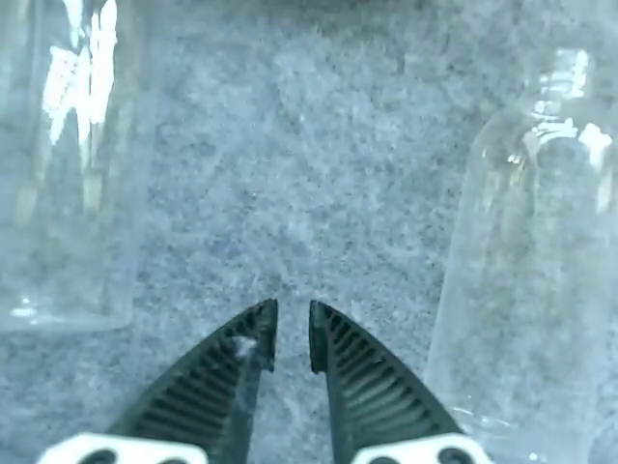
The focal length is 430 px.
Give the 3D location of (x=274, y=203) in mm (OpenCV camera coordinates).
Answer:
(-14, -9, 136)

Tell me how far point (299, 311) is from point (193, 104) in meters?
0.073

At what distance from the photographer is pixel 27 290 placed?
125 millimetres

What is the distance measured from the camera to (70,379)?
0.124 m

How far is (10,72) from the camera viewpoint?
13.1 centimetres

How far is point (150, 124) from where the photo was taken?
0.135 metres

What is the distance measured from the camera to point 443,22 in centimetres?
15.0

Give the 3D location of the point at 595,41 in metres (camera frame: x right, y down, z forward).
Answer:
(0.099, -0.069, 0.156)

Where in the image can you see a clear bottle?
(68, 164)

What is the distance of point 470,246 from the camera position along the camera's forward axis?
0.143 metres

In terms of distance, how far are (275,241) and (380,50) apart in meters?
0.073

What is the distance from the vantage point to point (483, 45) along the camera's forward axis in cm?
15.0

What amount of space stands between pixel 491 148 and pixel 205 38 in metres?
0.100

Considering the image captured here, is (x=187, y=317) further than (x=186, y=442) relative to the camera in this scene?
Yes

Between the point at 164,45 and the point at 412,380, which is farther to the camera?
the point at 164,45

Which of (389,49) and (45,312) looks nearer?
(45,312)

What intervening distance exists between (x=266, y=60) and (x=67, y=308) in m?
0.097

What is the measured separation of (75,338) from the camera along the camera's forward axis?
0.411 ft
